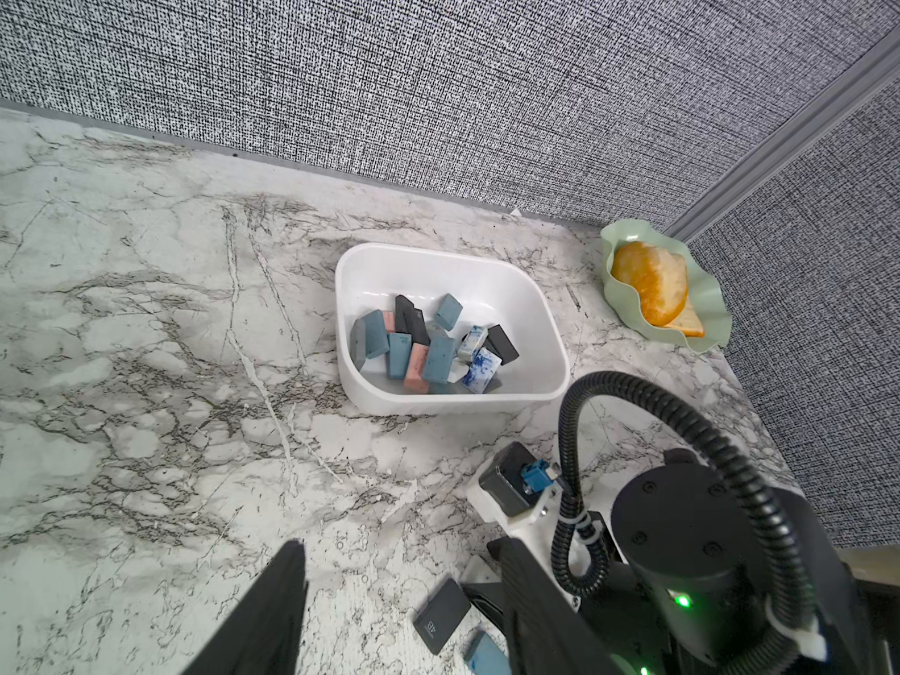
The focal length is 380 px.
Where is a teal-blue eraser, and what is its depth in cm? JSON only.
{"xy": [375, 321], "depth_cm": 38.7}
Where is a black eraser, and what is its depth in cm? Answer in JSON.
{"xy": [439, 619], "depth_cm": 29.6}
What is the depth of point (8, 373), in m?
0.280
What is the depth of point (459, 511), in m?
0.347
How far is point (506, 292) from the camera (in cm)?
45.5
